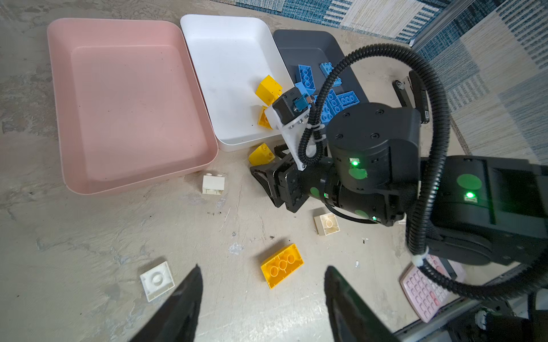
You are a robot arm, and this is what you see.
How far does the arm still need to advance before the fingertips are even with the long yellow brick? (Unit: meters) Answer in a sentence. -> The forward distance from the fingertips along the tool axis to the long yellow brick is 0.134 m.
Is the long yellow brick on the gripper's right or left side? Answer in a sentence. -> Horizontally, the long yellow brick is offset from the gripper to the right.
